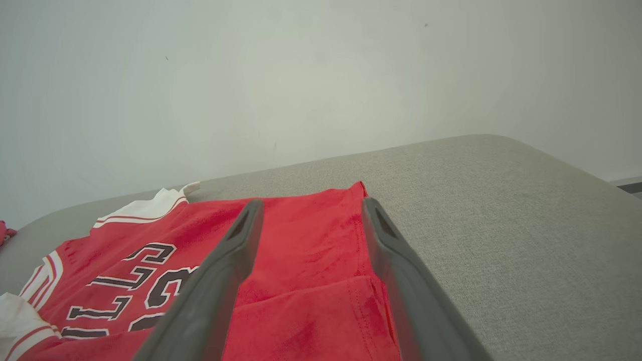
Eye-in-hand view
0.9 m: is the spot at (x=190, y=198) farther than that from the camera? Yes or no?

No

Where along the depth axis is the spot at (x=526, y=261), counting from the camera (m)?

0.201 m

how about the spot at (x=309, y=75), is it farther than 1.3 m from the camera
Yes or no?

No

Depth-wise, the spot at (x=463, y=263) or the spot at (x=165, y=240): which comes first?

The spot at (x=463, y=263)

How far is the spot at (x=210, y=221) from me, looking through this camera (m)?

0.292 m

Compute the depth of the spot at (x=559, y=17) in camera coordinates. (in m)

0.481 m

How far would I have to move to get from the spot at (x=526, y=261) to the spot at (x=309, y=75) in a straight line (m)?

0.521 m

